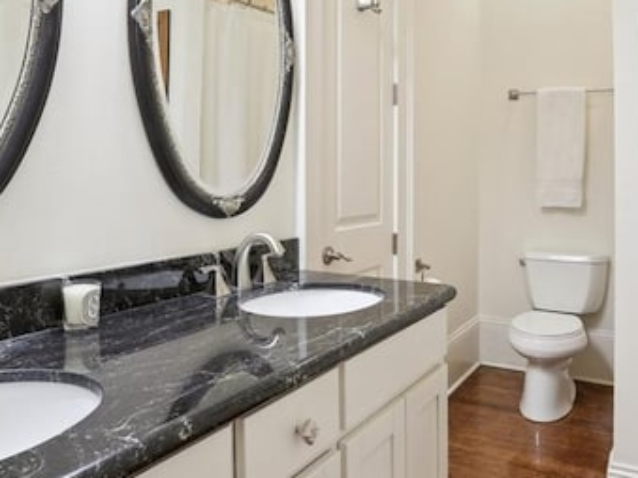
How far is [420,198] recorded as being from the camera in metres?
2.78

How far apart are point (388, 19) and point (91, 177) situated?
1580 millimetres

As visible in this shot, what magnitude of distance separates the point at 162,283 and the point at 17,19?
0.65m

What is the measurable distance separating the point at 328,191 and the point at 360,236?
0.29 meters

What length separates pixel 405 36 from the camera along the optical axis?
258 cm

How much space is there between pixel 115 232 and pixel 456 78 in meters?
2.32

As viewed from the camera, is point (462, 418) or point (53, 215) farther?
point (462, 418)

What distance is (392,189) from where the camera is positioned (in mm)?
2544

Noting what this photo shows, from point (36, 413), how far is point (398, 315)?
28.6 inches

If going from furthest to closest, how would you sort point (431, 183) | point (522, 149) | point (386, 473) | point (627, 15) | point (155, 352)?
point (522, 149), point (431, 183), point (627, 15), point (386, 473), point (155, 352)

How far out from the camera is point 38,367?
1009mm

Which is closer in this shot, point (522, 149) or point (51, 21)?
point (51, 21)

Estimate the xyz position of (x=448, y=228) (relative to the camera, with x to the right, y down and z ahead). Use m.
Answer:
(0.68, -0.06, 3.15)

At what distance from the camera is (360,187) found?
2303 millimetres

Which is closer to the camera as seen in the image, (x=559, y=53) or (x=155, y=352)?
(x=155, y=352)

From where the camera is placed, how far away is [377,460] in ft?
4.45

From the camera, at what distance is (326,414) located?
1.15m

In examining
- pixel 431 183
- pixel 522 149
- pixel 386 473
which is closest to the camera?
pixel 386 473

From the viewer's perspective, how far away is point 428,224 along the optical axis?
2.89 meters

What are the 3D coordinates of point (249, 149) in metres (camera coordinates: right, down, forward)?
(-0.20, -0.27, 1.81)

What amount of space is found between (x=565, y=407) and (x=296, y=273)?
69.9 inches

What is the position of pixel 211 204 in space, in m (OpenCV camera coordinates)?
(-0.29, -0.10, 1.66)

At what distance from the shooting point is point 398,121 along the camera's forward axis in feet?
8.40
